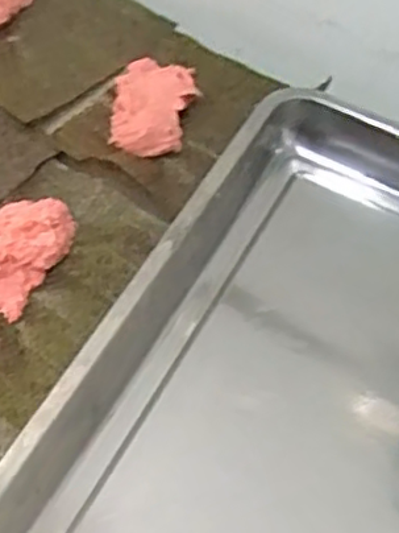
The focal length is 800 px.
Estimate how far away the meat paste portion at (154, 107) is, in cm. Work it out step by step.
Edge pixels: (146, 57), (146, 158)
Actual size ~ 8.5 cm
Size in the image = 158 - 57 = 101 px
Distance = focal length * actual size / size in the image = 800 * 8.5 / 101 = 67.3 cm
